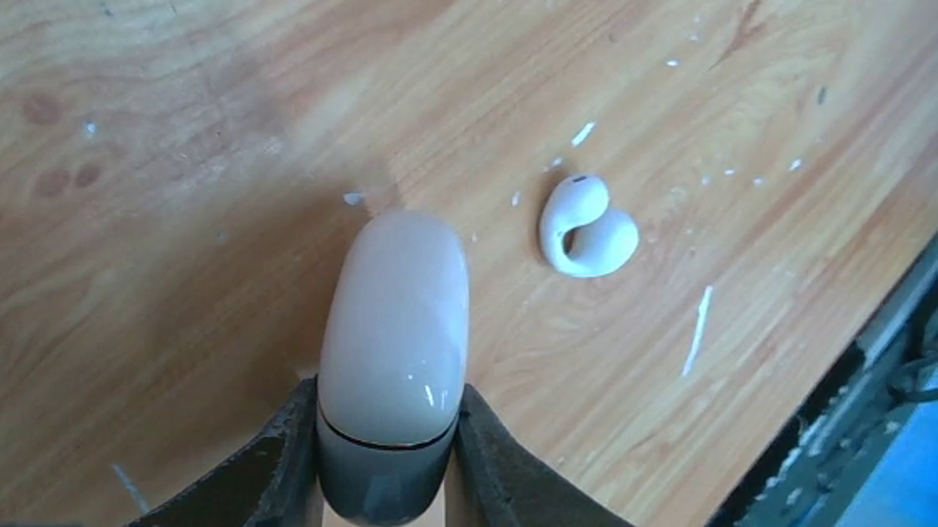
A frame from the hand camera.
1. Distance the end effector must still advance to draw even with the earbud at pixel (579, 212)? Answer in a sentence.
The earbud at pixel (579, 212) lies ahead of the gripper tips, along the gripper axis, by 4.9 cm.
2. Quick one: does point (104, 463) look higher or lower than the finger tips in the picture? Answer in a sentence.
In the picture, point (104, 463) appears lower than the finger tips.
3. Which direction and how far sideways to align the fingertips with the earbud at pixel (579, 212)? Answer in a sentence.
The left/right displacement of the earbud at pixel (579, 212) relative to the tool tip is 4.7 cm right.
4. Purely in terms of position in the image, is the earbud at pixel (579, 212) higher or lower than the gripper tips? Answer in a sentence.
The earbud at pixel (579, 212) is higher in the image.
